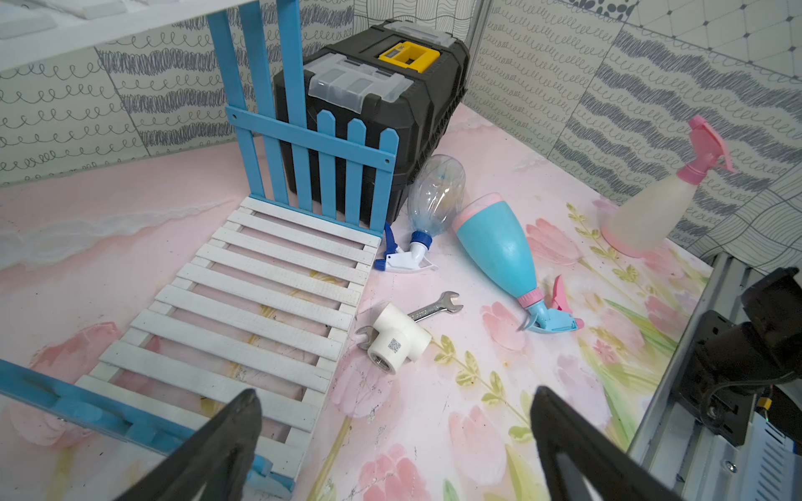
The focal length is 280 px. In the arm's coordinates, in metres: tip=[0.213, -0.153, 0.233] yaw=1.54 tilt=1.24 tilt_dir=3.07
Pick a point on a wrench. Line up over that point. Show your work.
Wrench: pixel (444, 303)
Where the gripper would land: (366, 485)
Gap right in the picture ≈ 0.092 m
Gap up in the picture ≈ 0.181 m
Picture right, in the arm's axes = (cos(yaw), sin(yaw)) = (cos(1.54), sin(1.54)) = (0.031, 1.000)
Picture up, in the arm's axes = (-sin(yaw), cos(yaw)) = (-1.000, 0.031)
Move = gap right × picture right + gap up × picture up = 0.092 × (0.031, 1.000) + 0.181 × (-1.000, 0.031) = (-0.178, 0.098) m
Target = tip + move = (0.213, -0.153) + (-0.178, 0.098) = (0.035, -0.055) m
Length of the move = √((-0.178)² + 0.098²) = 0.203 m
Lined up before the move (within 0.02 m)? 0.203 ≥ 0.02, so no
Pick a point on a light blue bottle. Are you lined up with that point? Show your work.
Light blue bottle: pixel (488, 228)
Where the gripper would land: (366, 485)
Gap right in the picture ≈ 0.147 m
Gap up in the picture ≈ 0.253 m
Picture right, in the arm's axes = (cos(yaw), sin(yaw)) = (cos(1.54), sin(1.54)) = (0.031, 1.000)
Picture up, in the arm's axes = (-sin(yaw), cos(yaw)) = (-1.000, 0.031)
Move = gap right × picture right + gap up × picture up = 0.147 × (0.031, 1.000) + 0.253 × (-1.000, 0.031) = (-0.248, 0.155) m
Target = tip + move = (0.213, -0.153) + (-0.248, 0.155) = (-0.035, 0.002) m
Length of the move = √((-0.248)² + 0.155²) = 0.292 m
Lined up (within 0.02 m)? 0.292 ≥ 0.02, so no
